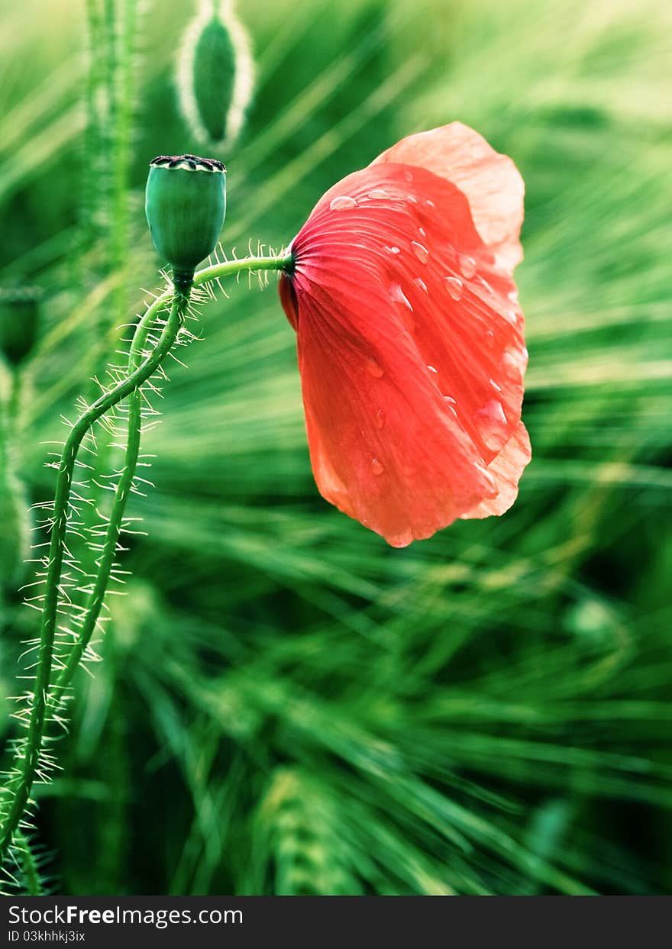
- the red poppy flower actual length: 6.0 cm
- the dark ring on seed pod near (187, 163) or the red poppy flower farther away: the red poppy flower
